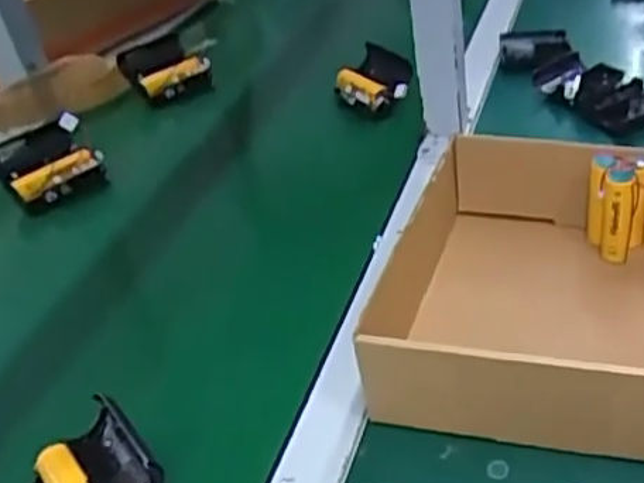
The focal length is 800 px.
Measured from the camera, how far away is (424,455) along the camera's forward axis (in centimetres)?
48.2

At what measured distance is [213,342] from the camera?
138.7cm

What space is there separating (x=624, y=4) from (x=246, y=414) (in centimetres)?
92.1

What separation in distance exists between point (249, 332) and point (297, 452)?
90.9 centimetres

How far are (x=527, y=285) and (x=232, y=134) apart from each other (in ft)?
2.511

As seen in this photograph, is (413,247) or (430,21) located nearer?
(413,247)

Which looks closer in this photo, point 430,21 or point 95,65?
point 430,21

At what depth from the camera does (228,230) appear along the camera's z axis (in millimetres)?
1343

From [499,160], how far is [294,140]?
71.8 cm

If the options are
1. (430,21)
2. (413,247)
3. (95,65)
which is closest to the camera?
(413,247)

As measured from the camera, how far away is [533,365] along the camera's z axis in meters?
0.421

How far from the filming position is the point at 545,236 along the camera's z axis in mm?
630

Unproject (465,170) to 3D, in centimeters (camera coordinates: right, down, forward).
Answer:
(11.5, -5.7, 63.1)

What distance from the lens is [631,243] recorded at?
589mm

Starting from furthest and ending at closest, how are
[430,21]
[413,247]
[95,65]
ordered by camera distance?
[95,65] > [430,21] > [413,247]

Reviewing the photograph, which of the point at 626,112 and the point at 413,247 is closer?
the point at 413,247

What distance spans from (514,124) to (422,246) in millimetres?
339

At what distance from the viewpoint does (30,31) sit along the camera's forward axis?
905 millimetres

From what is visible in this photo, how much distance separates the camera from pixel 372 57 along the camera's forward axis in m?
0.924

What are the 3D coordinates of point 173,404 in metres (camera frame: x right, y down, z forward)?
(-0.238, 0.272, 1.392)

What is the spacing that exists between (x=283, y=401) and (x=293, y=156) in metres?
0.451

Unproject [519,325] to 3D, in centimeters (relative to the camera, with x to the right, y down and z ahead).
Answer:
(14.8, 6.4, 58.5)

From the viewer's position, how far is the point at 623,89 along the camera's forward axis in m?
0.788
